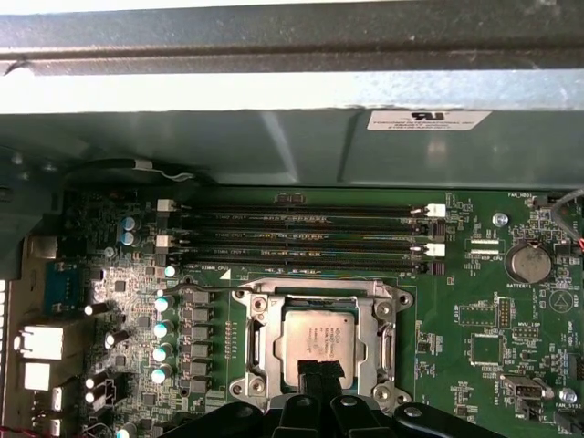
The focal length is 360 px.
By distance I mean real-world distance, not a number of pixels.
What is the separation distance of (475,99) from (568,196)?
0.503ft

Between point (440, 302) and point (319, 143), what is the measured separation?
12.8cm

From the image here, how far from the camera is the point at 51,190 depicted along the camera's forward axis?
0.179 metres

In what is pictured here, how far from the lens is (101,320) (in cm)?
21.9

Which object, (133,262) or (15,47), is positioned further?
(133,262)

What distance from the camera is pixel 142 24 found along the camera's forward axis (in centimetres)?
6.5

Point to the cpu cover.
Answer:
(321, 297)

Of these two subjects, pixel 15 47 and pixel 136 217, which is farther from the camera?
pixel 136 217

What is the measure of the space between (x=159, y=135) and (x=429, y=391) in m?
0.191

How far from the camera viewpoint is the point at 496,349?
0.197 metres

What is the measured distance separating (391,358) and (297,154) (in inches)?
4.99

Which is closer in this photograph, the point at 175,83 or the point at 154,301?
the point at 175,83

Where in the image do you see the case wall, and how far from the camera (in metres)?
[275,146], 0.140 metres

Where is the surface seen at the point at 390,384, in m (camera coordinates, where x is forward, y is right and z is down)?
(0.196, 0.054, 0.088)

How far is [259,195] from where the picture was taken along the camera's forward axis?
21.3cm

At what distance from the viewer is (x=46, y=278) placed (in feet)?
0.687

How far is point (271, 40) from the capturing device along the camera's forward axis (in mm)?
63

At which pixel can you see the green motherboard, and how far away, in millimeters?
(474, 300), 200 millimeters

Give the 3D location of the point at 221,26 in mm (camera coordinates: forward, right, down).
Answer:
(63, -13, -35)

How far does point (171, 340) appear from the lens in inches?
8.44
